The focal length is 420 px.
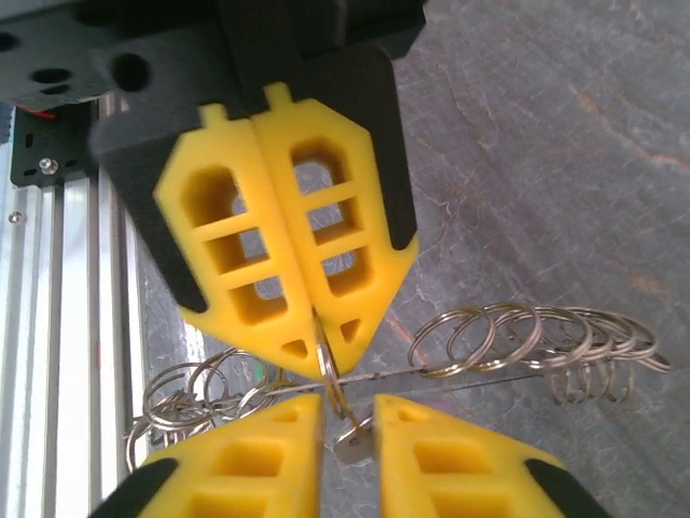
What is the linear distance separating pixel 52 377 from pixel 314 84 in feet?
1.066

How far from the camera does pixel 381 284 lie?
3.72 inches

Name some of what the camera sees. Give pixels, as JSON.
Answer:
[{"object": "whitish-silver key", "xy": [352, 445]}]

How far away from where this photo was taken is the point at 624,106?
0.361 meters

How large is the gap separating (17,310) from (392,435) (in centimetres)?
35.7

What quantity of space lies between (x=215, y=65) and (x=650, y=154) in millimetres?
385

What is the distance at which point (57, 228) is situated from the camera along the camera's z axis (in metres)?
0.343

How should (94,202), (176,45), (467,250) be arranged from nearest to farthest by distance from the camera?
1. (176,45)
2. (467,250)
3. (94,202)

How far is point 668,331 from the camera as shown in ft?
0.944

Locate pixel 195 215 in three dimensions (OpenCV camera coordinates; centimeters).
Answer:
(-3.0, -0.8, 8.2)

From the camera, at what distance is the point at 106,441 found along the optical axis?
11.00 inches

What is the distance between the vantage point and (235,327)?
3.55 inches

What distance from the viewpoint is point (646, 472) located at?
0.257 metres

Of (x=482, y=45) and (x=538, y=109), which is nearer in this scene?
(x=538, y=109)

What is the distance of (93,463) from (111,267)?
0.140 metres

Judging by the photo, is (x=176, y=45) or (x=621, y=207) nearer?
(x=176, y=45)

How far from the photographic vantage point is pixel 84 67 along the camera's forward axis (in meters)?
0.079

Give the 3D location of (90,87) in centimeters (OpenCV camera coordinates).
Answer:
(-5.5, -3.6, 8.9)
